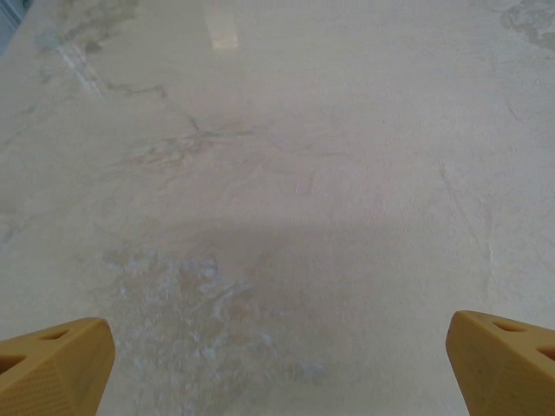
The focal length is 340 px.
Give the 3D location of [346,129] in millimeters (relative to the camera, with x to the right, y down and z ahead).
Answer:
(50, -53, 236)

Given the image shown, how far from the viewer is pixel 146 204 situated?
0.722ft

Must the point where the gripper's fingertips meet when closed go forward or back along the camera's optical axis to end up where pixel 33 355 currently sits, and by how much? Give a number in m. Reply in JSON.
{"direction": "back", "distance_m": 0.022}

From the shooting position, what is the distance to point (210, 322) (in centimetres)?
18.0

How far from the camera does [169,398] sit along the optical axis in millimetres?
164

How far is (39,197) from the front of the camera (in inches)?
9.09

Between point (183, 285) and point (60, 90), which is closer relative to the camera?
point (183, 285)

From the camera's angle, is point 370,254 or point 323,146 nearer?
point 370,254

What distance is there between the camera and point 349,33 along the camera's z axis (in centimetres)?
28.7

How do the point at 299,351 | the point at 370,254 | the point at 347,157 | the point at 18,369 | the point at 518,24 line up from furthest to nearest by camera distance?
1. the point at 518,24
2. the point at 347,157
3. the point at 370,254
4. the point at 299,351
5. the point at 18,369

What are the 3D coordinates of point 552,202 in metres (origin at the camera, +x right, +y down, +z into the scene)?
(0.163, -0.002, 0.196)

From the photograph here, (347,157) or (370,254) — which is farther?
(347,157)

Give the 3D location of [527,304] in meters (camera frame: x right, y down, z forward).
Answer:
(0.129, 0.050, 0.170)

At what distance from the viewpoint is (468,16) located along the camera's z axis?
0.284 metres

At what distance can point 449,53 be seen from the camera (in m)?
0.264

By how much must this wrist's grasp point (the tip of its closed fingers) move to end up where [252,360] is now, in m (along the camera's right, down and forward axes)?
(-0.011, 0.043, 0.075)

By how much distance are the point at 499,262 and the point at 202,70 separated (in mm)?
251

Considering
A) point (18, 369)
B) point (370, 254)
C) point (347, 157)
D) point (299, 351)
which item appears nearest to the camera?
point (18, 369)

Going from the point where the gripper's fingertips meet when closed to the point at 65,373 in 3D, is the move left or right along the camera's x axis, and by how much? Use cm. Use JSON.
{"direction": "left", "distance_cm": 4.9}

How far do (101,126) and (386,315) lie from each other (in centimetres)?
24.0

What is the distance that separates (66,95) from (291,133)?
0.641 feet

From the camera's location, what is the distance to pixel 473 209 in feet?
0.649

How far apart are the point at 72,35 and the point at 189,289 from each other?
11.47 inches

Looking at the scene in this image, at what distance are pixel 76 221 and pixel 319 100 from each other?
18.8 centimetres

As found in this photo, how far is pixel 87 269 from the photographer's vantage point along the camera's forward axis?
0.661 ft

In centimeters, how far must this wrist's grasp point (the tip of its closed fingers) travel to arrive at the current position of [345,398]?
9.1

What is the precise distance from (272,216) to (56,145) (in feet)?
0.584
